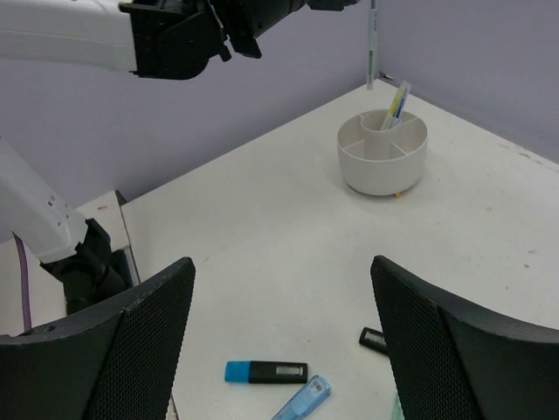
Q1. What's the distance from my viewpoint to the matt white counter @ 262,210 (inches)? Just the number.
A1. 25

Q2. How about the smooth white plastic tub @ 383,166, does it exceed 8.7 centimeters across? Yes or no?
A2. yes

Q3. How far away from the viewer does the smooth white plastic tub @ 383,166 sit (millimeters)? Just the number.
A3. 531

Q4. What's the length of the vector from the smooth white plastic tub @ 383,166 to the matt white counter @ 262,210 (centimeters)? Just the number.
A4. 23

